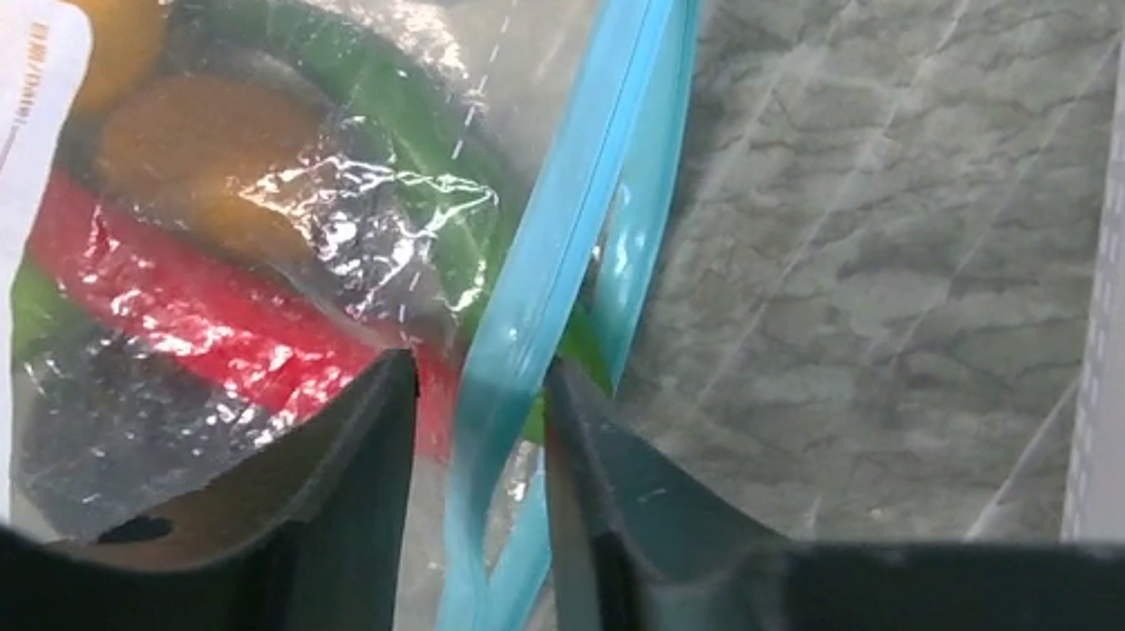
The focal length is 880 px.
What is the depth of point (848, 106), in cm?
21.8
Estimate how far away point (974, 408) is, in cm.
22.4
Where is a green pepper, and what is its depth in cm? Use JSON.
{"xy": [450, 175], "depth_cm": 22.7}
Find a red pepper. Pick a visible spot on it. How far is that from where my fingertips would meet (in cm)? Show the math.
Where the fingertips would meet: at (478, 374), depth ~ 14.9 cm
Red pepper: at (244, 332), depth ~ 20.3 cm
Forward = object depth - fingertip depth = 20.3 - 14.9 = 5.4 cm
Right of the fingertips ~ -5.6 cm
Down from the fingertips ~ -0.3 cm
Straight-line distance = sqrt(forward**2 + right**2 + down**2) = sqrt(5.4**2 + (-5.6)**2 + (-0.3)**2) = 7.8 cm
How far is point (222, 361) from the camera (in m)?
0.203
